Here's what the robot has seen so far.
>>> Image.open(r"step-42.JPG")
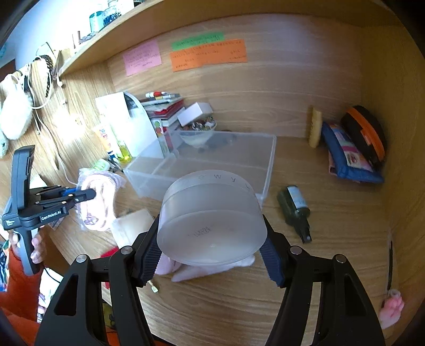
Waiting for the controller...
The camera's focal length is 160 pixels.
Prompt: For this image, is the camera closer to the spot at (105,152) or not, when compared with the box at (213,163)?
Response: no

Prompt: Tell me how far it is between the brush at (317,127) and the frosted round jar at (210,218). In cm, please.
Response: 38

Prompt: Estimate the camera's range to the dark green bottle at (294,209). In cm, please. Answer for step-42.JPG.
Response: 20

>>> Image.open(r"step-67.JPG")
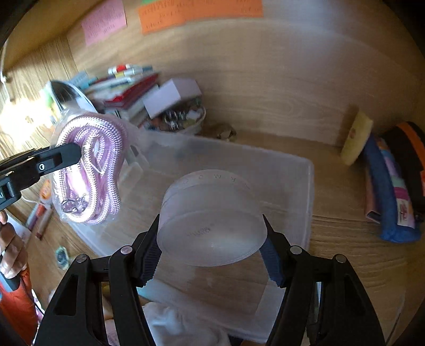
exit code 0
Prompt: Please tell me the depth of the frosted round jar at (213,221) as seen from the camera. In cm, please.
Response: 8

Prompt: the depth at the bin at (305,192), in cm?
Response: 13

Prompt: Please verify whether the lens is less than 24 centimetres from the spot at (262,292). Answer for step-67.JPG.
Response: yes

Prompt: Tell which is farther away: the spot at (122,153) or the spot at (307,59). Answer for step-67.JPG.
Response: spot at (307,59)

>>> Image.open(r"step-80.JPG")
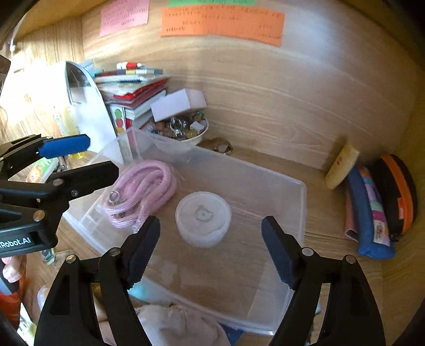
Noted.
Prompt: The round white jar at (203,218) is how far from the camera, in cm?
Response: 18

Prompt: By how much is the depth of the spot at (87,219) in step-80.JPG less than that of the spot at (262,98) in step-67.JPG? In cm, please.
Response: 6

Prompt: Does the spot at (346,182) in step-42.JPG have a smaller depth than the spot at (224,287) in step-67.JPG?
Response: no

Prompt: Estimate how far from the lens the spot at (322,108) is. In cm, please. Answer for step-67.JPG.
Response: 21

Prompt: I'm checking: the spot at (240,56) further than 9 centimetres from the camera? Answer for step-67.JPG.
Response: yes

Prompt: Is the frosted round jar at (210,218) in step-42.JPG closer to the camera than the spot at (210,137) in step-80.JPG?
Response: yes

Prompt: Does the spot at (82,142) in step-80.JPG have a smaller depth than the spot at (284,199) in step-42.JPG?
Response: yes

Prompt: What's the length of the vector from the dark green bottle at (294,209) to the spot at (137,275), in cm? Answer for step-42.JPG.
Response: 21

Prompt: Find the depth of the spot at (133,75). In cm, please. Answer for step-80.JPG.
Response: 21

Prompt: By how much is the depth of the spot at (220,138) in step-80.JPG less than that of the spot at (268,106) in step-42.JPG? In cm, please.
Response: 7

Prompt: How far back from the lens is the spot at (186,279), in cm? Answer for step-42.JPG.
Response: 19

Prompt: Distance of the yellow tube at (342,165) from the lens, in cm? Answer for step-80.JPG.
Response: 22

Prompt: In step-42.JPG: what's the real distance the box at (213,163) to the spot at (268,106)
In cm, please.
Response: 21

